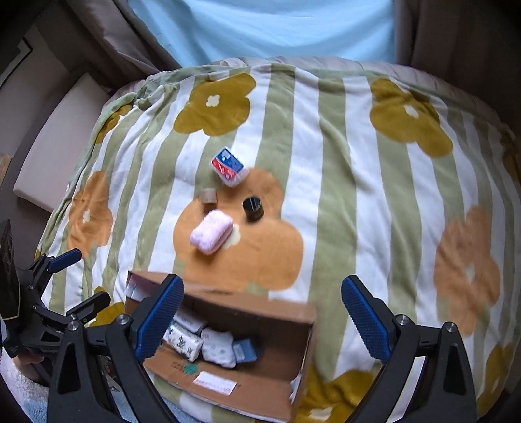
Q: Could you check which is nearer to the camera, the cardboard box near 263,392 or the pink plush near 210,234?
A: cardboard box
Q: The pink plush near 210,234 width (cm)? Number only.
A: 5.4
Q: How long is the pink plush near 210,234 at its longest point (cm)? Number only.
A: 7.8
